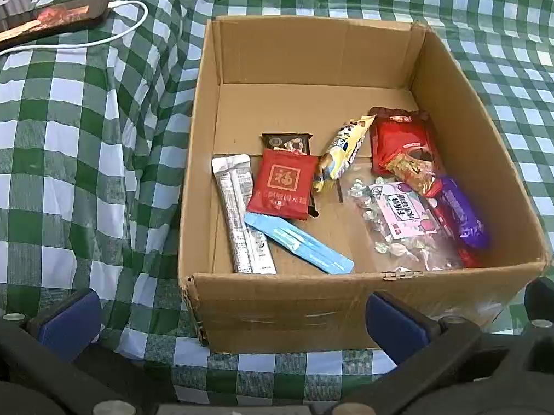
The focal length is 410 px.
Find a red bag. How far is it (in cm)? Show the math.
Pixel: (281, 190)
Opposite edges: (256, 179), (310, 188)
Span in the image = sqrt((310 - 256)^2 + (188 - 179)^2) = 55 px
Actual span ≈ 5.3 cm
Depth = focal length * actual span / span in the image = 410 * 5.3 / 55 = 39.5 cm
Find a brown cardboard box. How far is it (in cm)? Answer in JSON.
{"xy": [272, 74], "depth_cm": 51.9}
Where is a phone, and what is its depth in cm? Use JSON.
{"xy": [84, 12], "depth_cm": 41.1}
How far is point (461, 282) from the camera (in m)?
0.251
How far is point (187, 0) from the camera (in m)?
0.630
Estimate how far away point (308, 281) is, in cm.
24.8
